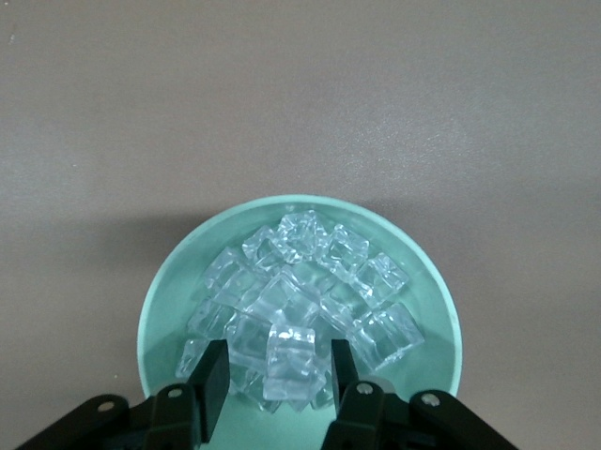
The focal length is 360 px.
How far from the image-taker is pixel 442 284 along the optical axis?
0.478 ft

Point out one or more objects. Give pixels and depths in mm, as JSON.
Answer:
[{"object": "bowl", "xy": [160, 309], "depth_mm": 157}, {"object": "ice", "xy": [305, 300], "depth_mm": 177}]

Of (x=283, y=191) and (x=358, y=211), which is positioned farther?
(x=283, y=191)

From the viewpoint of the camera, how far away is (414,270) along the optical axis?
0.158 meters

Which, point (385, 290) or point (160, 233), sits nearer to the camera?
point (385, 290)

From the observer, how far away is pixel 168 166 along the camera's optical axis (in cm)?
20.0

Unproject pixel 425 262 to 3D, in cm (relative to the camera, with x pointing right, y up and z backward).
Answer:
(4.9, -1.5, -14.5)

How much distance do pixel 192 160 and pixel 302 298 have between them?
96 millimetres

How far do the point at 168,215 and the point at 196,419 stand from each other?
0.124m

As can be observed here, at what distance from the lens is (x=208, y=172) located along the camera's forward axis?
199 mm

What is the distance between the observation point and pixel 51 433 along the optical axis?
0.095m

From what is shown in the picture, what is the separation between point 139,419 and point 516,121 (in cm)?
21.4

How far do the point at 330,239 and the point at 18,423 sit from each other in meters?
0.221

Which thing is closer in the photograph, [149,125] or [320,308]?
[320,308]

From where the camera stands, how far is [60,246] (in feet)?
0.678

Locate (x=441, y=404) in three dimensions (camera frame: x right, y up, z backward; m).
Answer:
(0.040, -0.052, -0.104)

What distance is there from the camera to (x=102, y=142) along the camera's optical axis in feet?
0.657

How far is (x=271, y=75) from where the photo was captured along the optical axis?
0.193 metres
